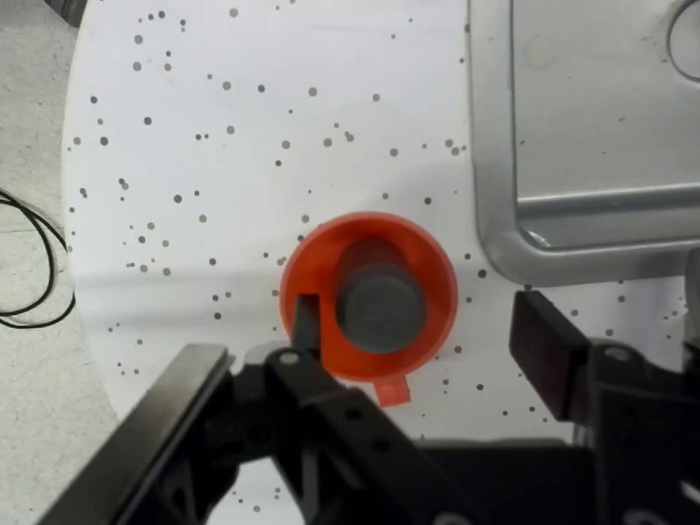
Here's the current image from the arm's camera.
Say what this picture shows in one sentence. A view from above of a black gripper at an orange cup with a gray object in it, on a white spotted surface next to a metal sink.
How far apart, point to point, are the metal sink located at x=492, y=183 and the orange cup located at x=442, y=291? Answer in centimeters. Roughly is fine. 5 centimetres.
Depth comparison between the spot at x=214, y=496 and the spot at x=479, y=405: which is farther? The spot at x=479, y=405.
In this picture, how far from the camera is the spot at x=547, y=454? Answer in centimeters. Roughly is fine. 10 centimetres.
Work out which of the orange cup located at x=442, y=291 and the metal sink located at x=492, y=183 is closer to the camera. The orange cup.
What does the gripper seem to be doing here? It seems to be picking up or putting down an orange cup with a dark gray cylindrical object inside.
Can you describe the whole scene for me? A black gripper reaches over a white surface covered in gray dots, with its fingers around an orange cup-like container that holds a dark gray cylindrical object. A metal basin that looks like a sink is at the upper right. A speckled light floor with a looped black cable can be seen on the left.
